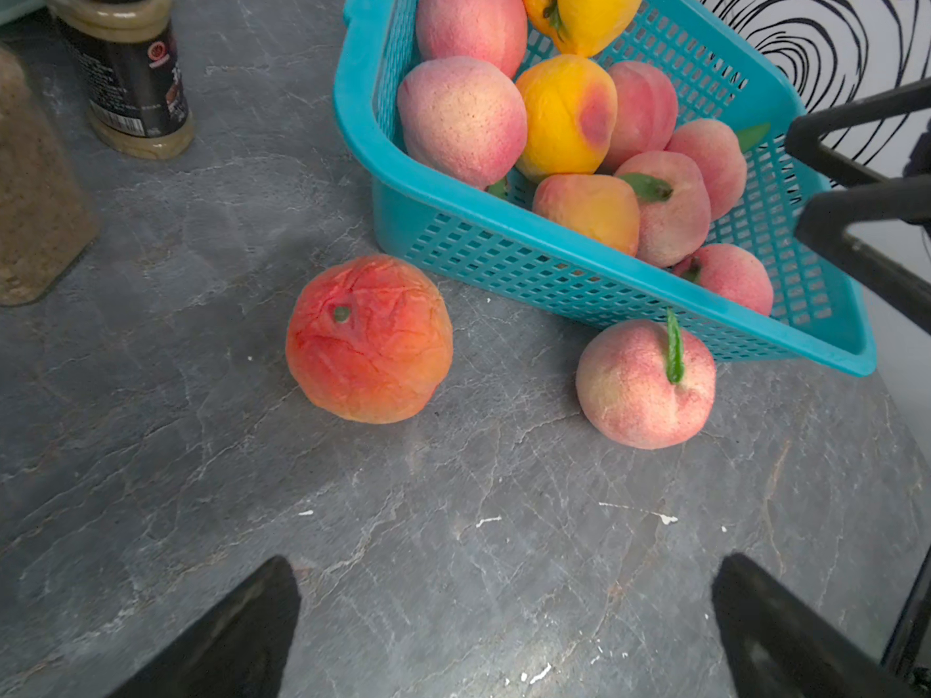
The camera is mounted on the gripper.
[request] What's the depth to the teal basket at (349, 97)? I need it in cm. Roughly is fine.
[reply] 15
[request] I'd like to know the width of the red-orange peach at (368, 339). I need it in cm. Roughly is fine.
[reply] 7
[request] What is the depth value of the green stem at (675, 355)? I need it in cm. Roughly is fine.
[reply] 25
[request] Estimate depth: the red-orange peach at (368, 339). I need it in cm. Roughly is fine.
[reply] 17
